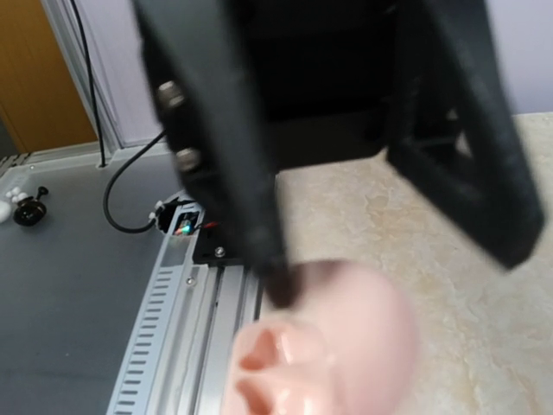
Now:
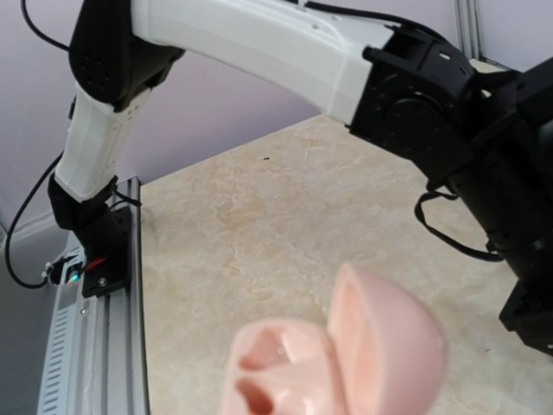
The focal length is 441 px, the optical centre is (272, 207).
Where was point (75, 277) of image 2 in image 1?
[187, 228]
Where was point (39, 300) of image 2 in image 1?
[139, 244]
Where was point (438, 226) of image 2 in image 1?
out of view
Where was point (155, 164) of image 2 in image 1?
hidden
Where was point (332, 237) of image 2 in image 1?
[502, 292]
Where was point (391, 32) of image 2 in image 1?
moved
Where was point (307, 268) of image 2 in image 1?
[466, 324]
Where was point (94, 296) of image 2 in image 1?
[206, 265]
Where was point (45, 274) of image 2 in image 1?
[153, 215]
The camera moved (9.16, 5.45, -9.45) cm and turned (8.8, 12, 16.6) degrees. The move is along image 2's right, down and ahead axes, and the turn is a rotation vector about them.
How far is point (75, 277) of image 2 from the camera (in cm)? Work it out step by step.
Match in image 1: (187, 228)
Lens distortion: too large to triangulate
Estimated depth ≈ 60.6 cm
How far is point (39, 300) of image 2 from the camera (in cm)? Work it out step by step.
Match in image 1: (139, 244)
Lens distortion: too large to triangulate
Estimated depth ≈ 58.0 cm
